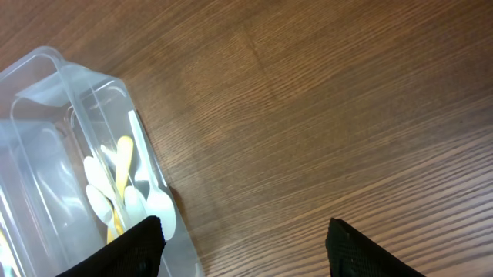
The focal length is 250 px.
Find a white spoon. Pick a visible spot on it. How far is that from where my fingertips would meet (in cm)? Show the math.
Where the fingertips would meet: pixel (243, 229), depth ≈ 9.5 cm
White spoon: pixel (98, 201), depth ≈ 32.9 cm
Ahead = object depth - fingertip depth = 32.9 - 9.5 = 23.4 cm
Right of the fingertips ≈ -19.3 cm
Down from the fingertips ≈ 4.9 cm
Straight-line distance = √(ahead² + right² + down²) = √(23.4² + (-19.3)² + 4.9²) = 30.7 cm
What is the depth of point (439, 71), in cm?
24.1
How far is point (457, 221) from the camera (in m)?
0.244
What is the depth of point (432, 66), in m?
0.242
